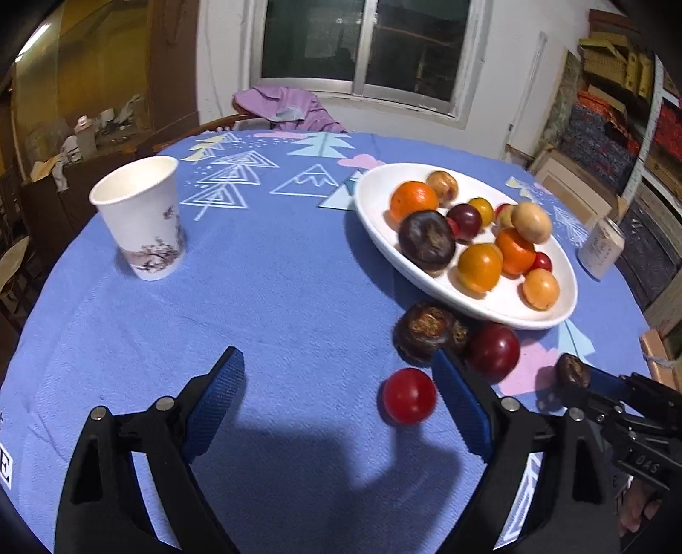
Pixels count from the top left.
The distance between the lens and the surface at (x=328, y=294) is 18.8 cm.
The additional distance from the camera to the surface at (x=127, y=234), beyond the red tomato at (x=408, y=396), is 2.1 cm.
The surface at (x=127, y=234) and the red tomato at (x=408, y=396) are 20.3 cm apart.
